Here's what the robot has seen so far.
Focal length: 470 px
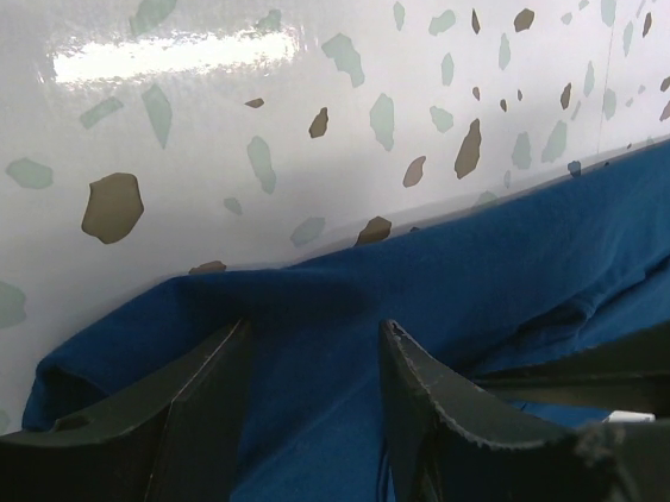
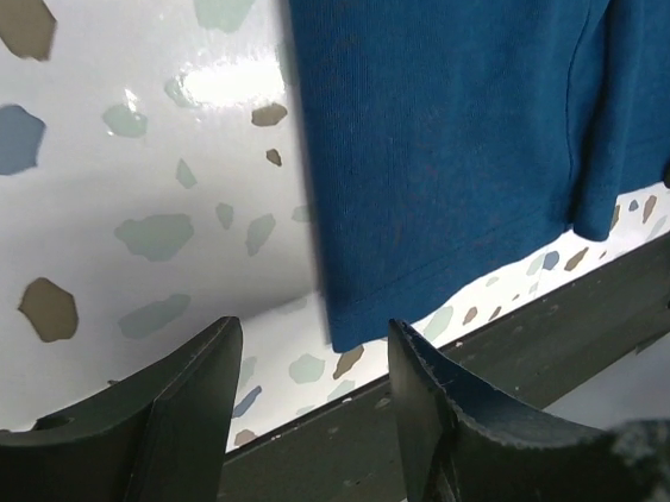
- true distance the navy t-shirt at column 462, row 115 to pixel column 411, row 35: 4 cm.
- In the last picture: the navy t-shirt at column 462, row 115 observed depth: 16 cm.
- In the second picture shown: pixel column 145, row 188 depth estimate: 12 cm.
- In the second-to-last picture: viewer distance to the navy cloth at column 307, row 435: 18 cm.
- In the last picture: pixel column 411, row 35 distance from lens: 13 cm.
